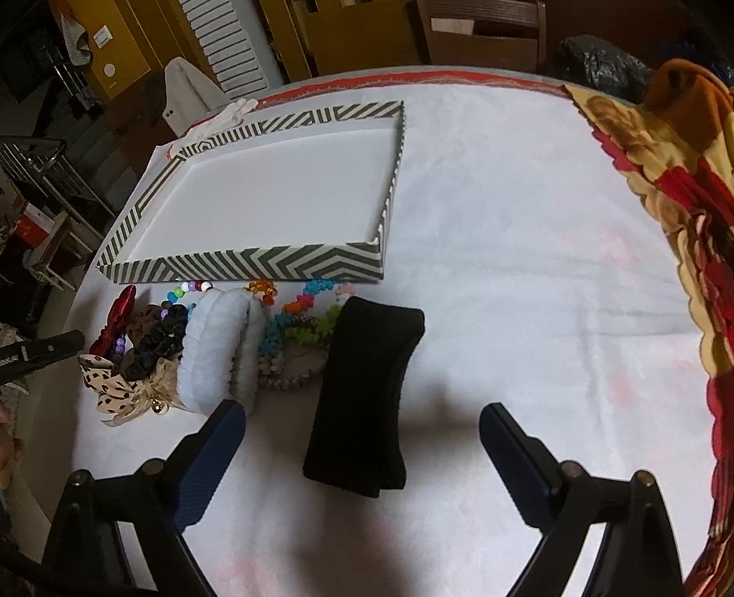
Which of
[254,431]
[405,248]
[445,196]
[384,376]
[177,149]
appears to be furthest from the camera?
[177,149]

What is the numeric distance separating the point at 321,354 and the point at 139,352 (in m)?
0.15

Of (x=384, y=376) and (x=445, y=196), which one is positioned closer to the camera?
(x=384, y=376)

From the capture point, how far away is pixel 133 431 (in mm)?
182

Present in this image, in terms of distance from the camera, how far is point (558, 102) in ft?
1.07

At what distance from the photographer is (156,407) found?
179mm

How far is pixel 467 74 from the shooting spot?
0.40 m

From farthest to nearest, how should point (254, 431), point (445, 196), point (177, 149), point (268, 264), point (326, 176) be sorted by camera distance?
point (177, 149)
point (326, 176)
point (445, 196)
point (268, 264)
point (254, 431)

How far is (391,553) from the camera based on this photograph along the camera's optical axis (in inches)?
4.82

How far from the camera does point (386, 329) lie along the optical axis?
0.16m

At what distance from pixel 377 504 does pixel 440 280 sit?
0.15 m

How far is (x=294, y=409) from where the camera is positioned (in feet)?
0.57

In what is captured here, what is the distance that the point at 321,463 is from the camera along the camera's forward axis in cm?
13.9

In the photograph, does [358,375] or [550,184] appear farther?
[550,184]

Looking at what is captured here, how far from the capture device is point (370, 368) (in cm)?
15.2

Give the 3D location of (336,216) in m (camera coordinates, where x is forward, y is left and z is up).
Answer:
(0.247, 0.025, 0.069)

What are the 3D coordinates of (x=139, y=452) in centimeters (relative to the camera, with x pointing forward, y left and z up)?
(17.2, 18.9, -12.4)

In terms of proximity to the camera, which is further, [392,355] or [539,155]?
[539,155]

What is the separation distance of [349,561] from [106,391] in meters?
0.22

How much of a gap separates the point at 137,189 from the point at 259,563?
1.975 feet

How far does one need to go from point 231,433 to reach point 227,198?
0.28 meters

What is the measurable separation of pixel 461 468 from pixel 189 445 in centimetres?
13.8

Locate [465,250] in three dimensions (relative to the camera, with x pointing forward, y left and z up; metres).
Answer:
(0.213, -0.073, 0.036)
